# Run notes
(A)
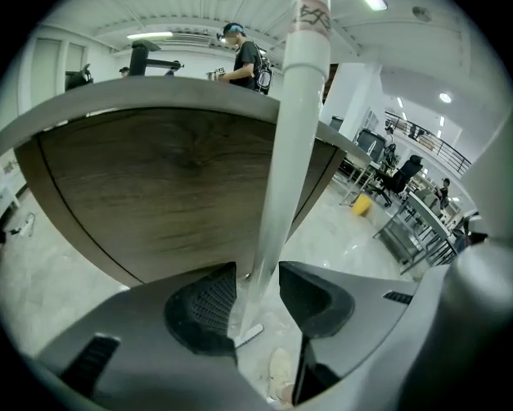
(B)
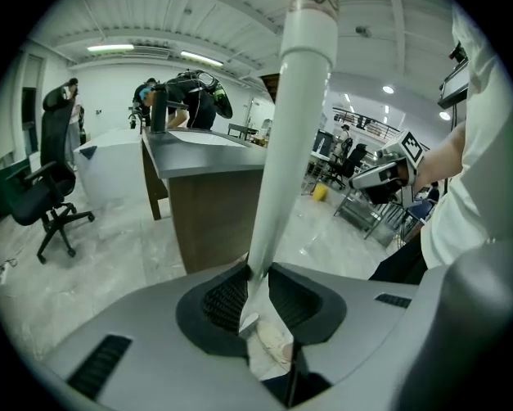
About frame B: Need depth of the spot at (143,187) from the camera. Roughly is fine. 109 cm
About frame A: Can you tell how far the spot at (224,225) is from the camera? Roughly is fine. 18 cm
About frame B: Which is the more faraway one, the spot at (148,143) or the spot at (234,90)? The spot at (234,90)
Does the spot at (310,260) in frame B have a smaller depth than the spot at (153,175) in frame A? No
